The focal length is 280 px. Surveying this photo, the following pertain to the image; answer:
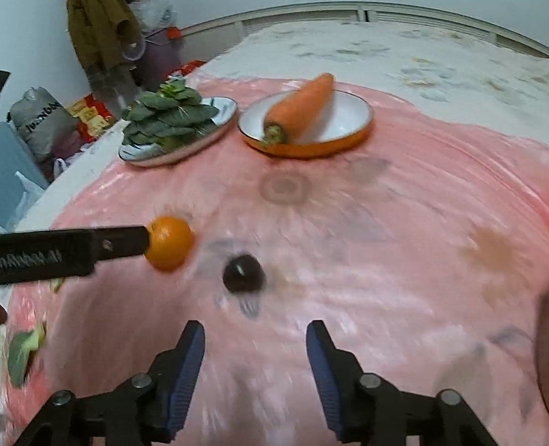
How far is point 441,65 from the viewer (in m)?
0.490

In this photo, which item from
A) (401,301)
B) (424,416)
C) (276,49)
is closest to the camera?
(424,416)

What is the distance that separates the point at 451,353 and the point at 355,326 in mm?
68

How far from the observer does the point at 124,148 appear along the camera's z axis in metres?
0.379

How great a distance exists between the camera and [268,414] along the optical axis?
0.443 ft

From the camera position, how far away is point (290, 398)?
0.140 meters

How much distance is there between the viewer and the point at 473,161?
0.244 metres

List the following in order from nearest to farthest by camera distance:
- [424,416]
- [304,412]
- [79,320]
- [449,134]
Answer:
1. [424,416]
2. [304,412]
3. [79,320]
4. [449,134]

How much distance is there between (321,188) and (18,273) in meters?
0.236

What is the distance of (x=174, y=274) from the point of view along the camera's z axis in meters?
0.218

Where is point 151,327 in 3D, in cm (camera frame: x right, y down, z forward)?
(-9.2, 7.7, 18.6)

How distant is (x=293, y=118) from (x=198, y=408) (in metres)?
0.280

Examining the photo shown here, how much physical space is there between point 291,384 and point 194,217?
6.80 inches

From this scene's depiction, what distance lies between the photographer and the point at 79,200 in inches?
12.67

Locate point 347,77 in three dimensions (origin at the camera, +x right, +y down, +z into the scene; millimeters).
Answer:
(133, -265, 449)

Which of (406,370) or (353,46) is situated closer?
(406,370)

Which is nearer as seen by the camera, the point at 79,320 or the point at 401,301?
the point at 401,301

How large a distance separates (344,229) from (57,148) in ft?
4.966

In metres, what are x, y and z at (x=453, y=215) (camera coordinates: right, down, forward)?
(0.155, -0.011, 0.207)

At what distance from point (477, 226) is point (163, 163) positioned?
0.353 meters

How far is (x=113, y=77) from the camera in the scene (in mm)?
1395

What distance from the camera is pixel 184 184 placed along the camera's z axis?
295mm

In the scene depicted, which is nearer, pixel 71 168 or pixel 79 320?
pixel 79 320
